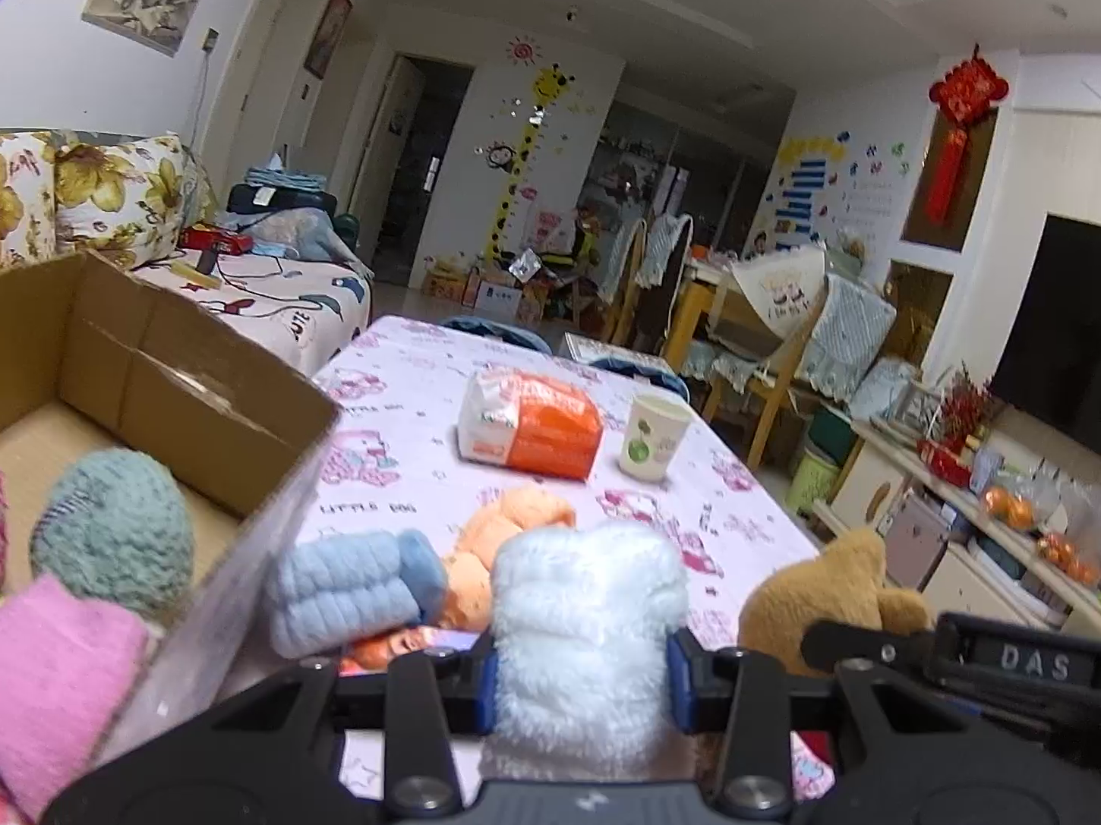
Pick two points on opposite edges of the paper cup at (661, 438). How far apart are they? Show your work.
Physical size ≈ 5.7 cm
Edge pixels: (625, 429), (681, 444)
Size in the image = √((681 − 625)² + (444 − 429)²) = 58 px
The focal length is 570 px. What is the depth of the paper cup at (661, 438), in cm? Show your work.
Distance = focal length × physical size / size in the image = 570 × 5.7 / 58 = 56.0 cm
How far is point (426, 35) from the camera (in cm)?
273.9
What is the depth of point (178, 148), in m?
0.93
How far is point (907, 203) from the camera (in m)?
1.78
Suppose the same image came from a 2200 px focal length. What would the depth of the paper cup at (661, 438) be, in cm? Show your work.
Distance = focal length × physical size / size in the image = 2200 × 5.7 / 58 = 216.2 cm
